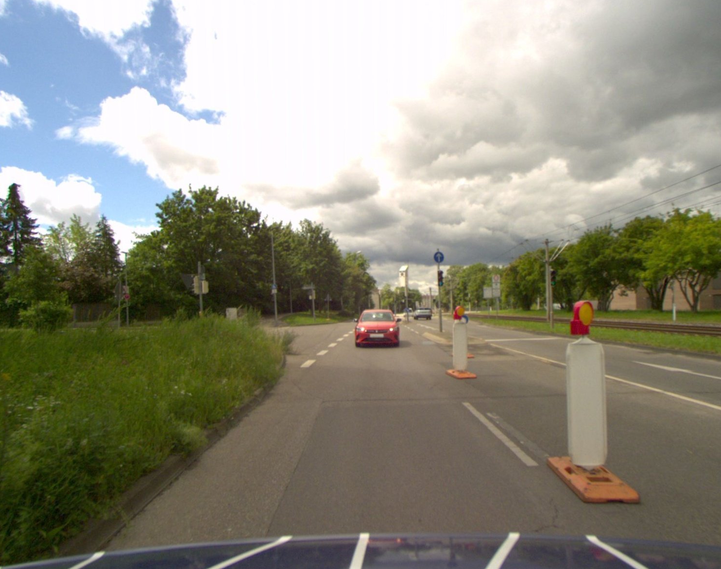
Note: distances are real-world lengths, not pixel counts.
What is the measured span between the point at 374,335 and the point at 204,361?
31.9 ft

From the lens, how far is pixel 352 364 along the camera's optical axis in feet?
41.5

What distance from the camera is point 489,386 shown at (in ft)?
28.0

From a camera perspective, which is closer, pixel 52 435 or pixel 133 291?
pixel 52 435

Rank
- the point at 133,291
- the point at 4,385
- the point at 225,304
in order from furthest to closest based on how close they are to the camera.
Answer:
the point at 225,304 > the point at 133,291 > the point at 4,385

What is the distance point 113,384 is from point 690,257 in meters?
33.8

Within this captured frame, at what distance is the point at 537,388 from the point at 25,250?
23.3m

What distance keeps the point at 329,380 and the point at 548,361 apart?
613 cm

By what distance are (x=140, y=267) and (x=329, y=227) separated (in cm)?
2084

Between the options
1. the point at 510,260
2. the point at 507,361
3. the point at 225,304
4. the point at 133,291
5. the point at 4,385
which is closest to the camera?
the point at 4,385

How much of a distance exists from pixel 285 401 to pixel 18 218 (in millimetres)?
44087

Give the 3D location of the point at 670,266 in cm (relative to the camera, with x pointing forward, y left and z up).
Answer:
(3152, -2220, 122)

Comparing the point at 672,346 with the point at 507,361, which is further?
the point at 672,346

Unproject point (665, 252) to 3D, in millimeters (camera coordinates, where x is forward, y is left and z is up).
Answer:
(31386, -21744, 2239)

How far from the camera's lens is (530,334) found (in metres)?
21.7

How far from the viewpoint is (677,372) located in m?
9.64

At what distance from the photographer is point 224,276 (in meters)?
40.7

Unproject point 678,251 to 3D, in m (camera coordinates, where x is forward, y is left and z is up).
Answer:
(30.05, -21.65, 2.20)

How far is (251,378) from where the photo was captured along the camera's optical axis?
26.5 ft

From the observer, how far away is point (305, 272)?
56722mm

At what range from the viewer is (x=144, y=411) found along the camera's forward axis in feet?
14.1

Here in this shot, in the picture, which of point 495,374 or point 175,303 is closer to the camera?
point 495,374

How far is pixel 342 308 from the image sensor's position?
69109 millimetres
